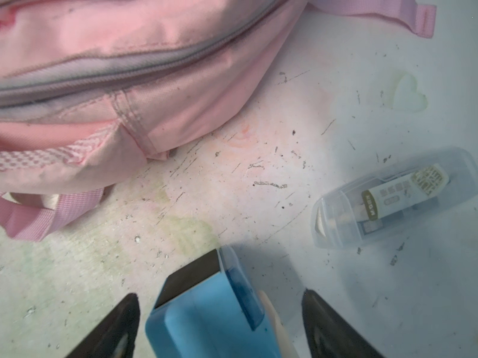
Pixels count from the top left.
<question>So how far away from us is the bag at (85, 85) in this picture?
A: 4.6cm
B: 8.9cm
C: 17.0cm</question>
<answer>B: 8.9cm</answer>
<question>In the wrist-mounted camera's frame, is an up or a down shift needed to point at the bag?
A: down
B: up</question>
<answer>B: up</answer>
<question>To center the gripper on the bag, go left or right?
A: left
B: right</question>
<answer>A: left</answer>
